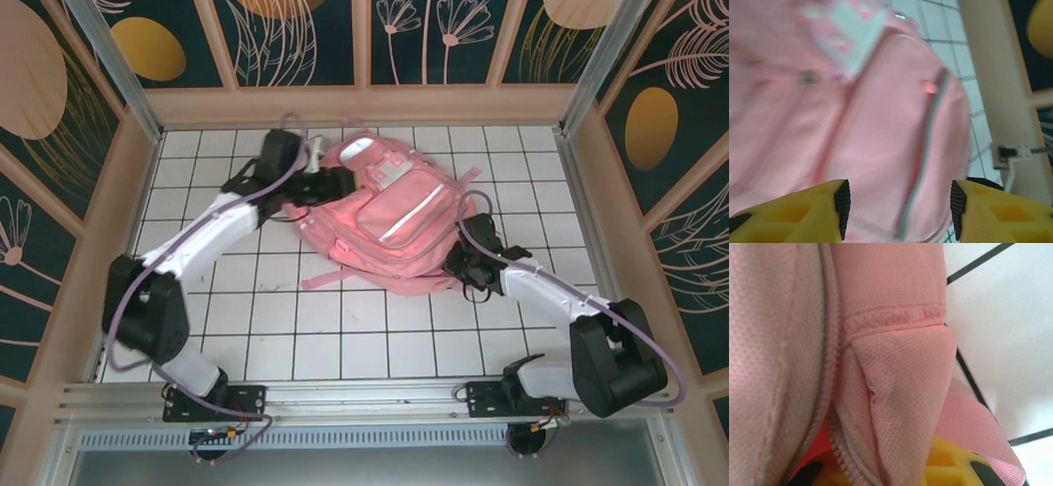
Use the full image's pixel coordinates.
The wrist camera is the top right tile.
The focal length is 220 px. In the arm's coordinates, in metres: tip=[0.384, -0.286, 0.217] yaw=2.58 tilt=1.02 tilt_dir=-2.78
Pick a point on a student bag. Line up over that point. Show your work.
Student bag: pixel (887, 113)
Where the gripper would land: (804, 183)
Error right in the picture ~ 0.076 m
Error up in the picture ~ 0.067 m
Picture right, in the arm's axes = (cos(yaw), sin(yaw)) = (cos(2.58), sin(2.58)) = (-0.846, 0.533)
Picture up, in the arm's axes = (-sin(yaw), cos(yaw)) = (-0.533, -0.846)
Move = error right * picture right + error up * picture up = 0.076 * (-0.846, 0.533) + 0.067 * (-0.533, -0.846) = (-0.100, -0.016) m
Goal = tip + move = (0.384, -0.286) + (-0.100, -0.016) = (0.284, -0.302) m
Length of the move = sqrt((-0.100)**2 + (-0.016)**2) = 0.101 m
Already lined up (within 0.02 m)? 0.101 >= 0.02, so no
